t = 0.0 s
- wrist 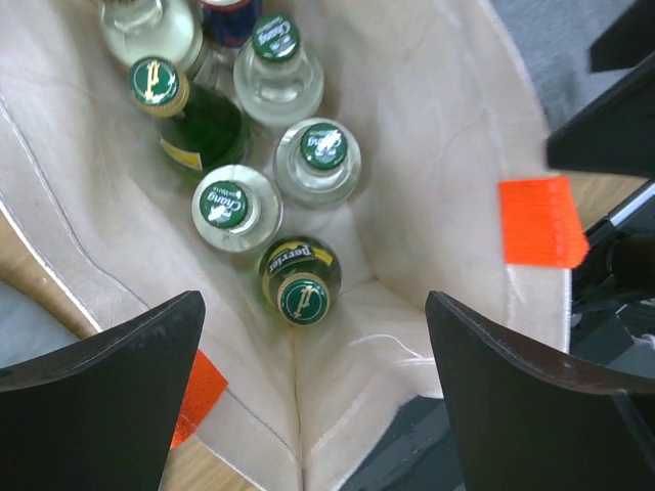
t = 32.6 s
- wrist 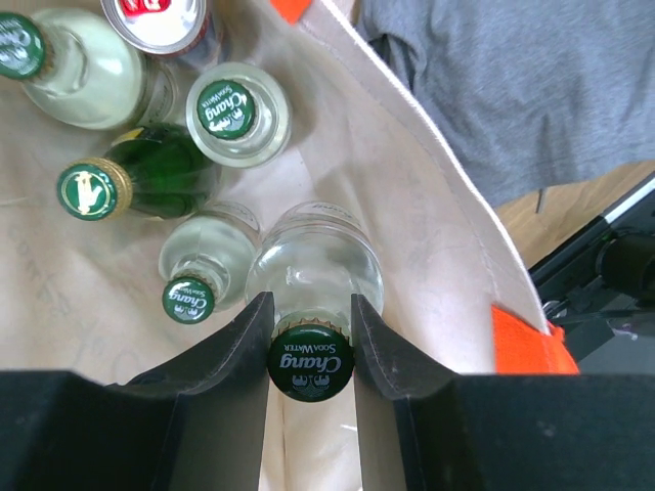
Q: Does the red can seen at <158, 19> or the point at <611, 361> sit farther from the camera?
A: the point at <611, 361>
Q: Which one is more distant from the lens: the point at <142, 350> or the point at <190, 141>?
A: the point at <190, 141>
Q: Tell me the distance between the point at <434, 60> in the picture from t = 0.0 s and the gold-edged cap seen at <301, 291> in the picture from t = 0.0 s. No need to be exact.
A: approx. 13 centimeters
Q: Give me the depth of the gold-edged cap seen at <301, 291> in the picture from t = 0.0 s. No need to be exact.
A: approx. 21 centimeters
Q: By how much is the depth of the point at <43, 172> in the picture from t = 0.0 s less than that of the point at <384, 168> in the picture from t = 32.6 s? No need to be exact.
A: 5 centimeters
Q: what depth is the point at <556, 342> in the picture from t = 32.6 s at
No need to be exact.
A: approx. 16 centimeters
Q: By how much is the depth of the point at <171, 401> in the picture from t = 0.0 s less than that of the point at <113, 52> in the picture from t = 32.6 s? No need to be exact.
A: 10 centimeters
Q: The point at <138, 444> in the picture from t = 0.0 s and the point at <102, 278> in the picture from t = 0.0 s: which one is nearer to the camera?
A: the point at <138, 444> in the picture from t = 0.0 s
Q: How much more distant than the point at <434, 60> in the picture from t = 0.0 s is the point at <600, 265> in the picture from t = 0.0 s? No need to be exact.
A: approx. 23 centimeters
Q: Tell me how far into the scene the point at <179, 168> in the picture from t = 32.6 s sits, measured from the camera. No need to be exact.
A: approx. 25 centimeters
